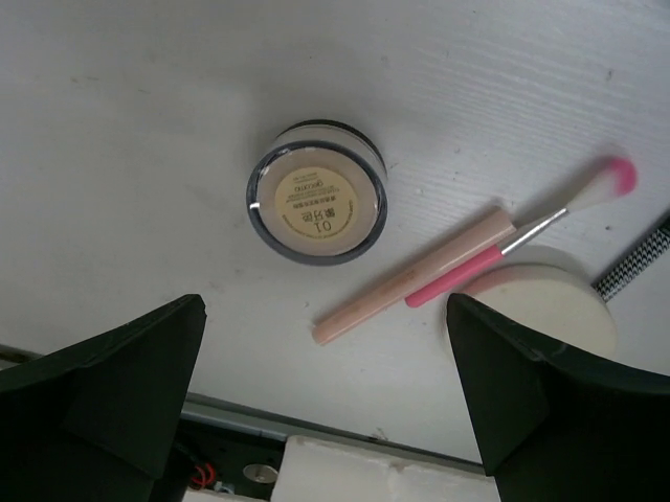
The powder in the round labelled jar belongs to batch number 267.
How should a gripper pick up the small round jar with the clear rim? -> Close the jaws gently around opposite sides of its round body, keeping it level so nothing spills.
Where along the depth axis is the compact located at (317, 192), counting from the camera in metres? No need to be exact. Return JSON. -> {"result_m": 0.18}
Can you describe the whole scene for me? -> A gripper with two dark jaws is held over a pale, whitish surface with several cosmetic-looking items on it. There is a round jar with a label near the middle, and to the right a pale pink stick, a small pink-handled brush, a round pale object and part of a black-and-white patterned stick. Beyond the surface's edge at the bottom, some wires and other parts are visible.
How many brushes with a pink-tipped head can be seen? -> Just one
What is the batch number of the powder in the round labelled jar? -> 267
